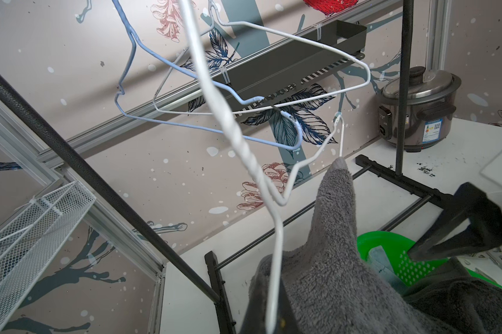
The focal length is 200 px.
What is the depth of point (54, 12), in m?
0.392
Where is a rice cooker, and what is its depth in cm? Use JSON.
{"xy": [433, 85], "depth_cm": 54.9}
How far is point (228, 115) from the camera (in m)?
0.073
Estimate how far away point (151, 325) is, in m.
0.545
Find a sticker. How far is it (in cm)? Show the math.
Position in the image: (431, 135)
Edges: (430, 141), (433, 120)
Apparent size = √((433 − 430)² + (141 − 120)²) = 21 px
Actual size ≈ 6.2 cm
Depth = focal length × actual size / apparent size = 200 × 6.2 / 21 = 59.0 cm
